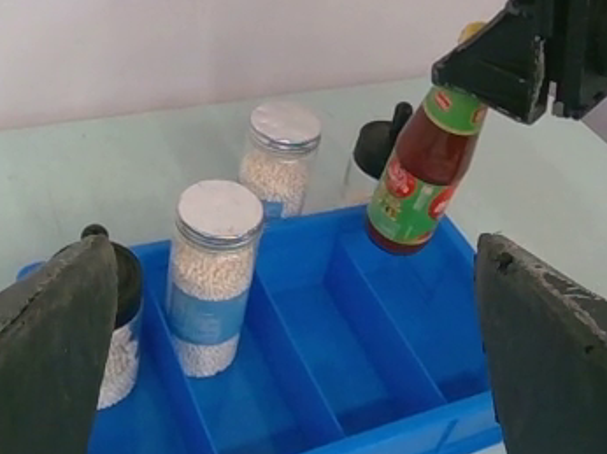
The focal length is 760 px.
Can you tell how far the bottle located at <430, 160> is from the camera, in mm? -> Estimated at 501 mm.
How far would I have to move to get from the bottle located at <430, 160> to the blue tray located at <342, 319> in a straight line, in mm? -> Around 197 mm, point to point.
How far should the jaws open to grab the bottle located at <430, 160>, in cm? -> About 5.0 cm, judging by the image.
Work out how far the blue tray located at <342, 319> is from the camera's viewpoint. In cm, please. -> Approximately 63.6 cm.
